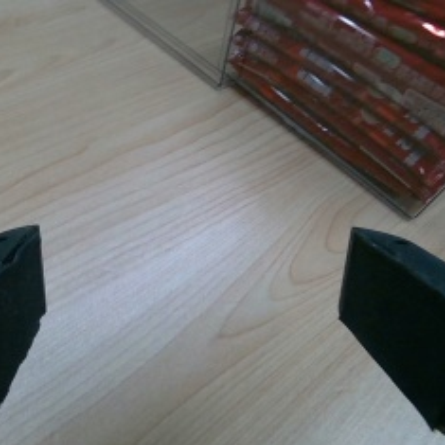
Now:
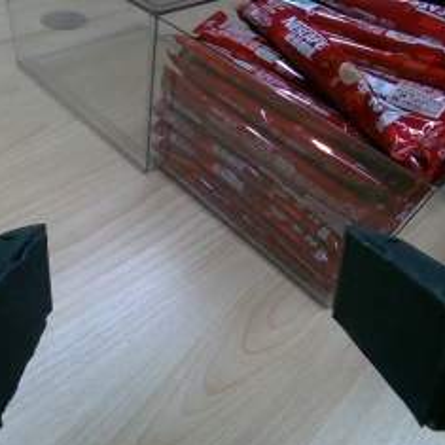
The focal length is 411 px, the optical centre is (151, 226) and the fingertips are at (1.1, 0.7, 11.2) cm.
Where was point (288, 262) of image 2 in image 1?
[371, 174]
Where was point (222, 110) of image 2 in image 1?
[319, 5]
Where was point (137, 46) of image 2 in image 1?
out of view
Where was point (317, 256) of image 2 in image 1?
[407, 161]
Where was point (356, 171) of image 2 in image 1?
out of view
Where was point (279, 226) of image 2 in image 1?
[367, 132]
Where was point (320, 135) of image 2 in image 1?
[435, 19]
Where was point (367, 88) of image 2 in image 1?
out of view
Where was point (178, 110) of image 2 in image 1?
[265, 15]
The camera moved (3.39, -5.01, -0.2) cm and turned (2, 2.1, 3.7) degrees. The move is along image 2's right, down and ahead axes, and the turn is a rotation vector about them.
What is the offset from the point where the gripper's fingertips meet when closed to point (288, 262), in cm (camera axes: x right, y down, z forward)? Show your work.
Match in image 1: (371, 174)
Lens distortion: small
Corrected for the turn = (371, 174) rotated by (-2, -2.1, -3.7) degrees = (348, 176)
Shift in y = 176 - 262 = -86 px
Pixels from centre = 176 - 226 = -50 px
Depth = (focal length · move down - pixels from centre · move ahead) / shift = (411 · (-5.01) - (-50) · (-0.2)) / (-86) = (-2059.11 - 10) / (-86) = -2069.11 / (-86) = 24.1 cm
Right of the camera = (x - centre x) · depth / focal length = (288 - 151) · 24.1 / 411 = 8.0 cm
Down from the camera = (y - centre y) · depth / focal length = (262 - 226) · 24.1 / 411 = 2.1 cm
Offset = (right, down, depth) - fingertips = (8.0, 2.1, 24.1) - (1.1, 0.7, 11.2) = (6.9, 1.4, 12.9) cm
If I closed now, would that point be between the fingertips? no
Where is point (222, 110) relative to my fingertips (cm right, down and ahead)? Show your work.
Match in image 1: (319, 5)
Lens distortion: small
Corrected for the turn = (319, 5) rotated by (-2, -2.1, -3.7) degrees = (285, 16)
Shift in y = 16 - 110 = -94 px
Pixels from centre = 16 - 226 = -210 px
Depth = (focal length · move down - pixels from centre · move ahead) / shift = (411 · (-5.01) - (-210) · (-0.2)) / (-94) = (-2059.11 - 42) / (-94) = -2101.11 / (-94) = 22.4 cm
Right of the camera = (x - centre x) · depth / focal length = (222 - 151) · 22.4 / 411 = 3.9 cm
Down from the camera = (y - centre y) · depth / focal length = (110 - 226) · 22.4 / 411 = -6.3 cm
Offset = (right, down, depth) - fingertips = (3.9, -6.3, 22.4) - (1.1, 0.7, 11.2) = (2.8, -7.0, 11.2) cm
If I closed now, would that point be between the fingertips? no
